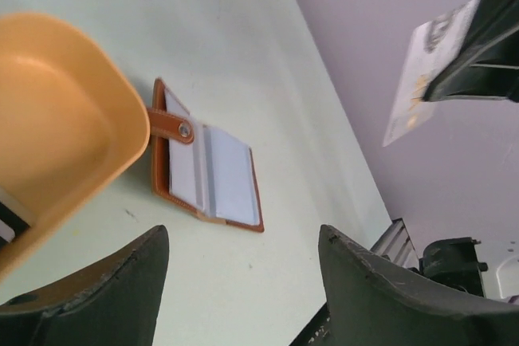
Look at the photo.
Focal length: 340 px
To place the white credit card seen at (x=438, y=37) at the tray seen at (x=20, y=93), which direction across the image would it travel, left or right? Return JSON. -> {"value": "left"}
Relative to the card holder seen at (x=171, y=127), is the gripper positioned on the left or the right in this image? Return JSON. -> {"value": "right"}
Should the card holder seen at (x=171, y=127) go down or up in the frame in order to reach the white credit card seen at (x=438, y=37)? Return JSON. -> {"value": "up"}
